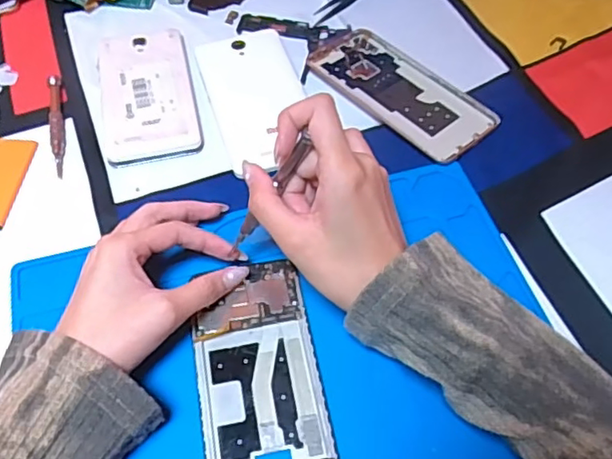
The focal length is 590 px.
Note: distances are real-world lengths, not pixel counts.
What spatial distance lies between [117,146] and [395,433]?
0.282 meters

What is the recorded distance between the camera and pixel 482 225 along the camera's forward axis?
412 mm

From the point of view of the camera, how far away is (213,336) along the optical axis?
1.190 ft

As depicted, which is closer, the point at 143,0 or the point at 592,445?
the point at 592,445

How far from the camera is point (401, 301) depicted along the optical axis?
31.0 centimetres

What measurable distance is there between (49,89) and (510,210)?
0.376m

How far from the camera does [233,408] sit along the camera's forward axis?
13.35 inches

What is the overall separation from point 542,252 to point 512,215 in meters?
0.033

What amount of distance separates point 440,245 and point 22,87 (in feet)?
1.211

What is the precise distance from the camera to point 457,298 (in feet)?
1.051

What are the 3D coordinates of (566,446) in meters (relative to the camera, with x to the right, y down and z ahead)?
(0.126, 0.105, 0.287)

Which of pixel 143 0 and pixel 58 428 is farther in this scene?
pixel 143 0

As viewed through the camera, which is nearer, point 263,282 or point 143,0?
point 263,282

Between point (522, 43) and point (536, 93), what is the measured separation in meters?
0.061

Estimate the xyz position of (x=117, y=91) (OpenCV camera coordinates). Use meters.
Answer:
(-0.151, -0.110, 0.474)

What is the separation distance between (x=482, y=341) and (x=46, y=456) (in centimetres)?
22.6

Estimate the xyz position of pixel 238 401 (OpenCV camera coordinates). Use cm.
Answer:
(-3.9, 9.9, 34.2)

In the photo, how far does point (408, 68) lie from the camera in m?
0.500

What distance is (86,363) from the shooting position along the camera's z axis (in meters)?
0.302

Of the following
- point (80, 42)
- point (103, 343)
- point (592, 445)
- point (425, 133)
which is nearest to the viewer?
point (592, 445)

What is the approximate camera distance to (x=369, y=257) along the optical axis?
1.028ft

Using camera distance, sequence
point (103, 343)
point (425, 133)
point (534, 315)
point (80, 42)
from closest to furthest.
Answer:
point (103, 343)
point (534, 315)
point (425, 133)
point (80, 42)

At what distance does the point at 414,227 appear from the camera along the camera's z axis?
410mm
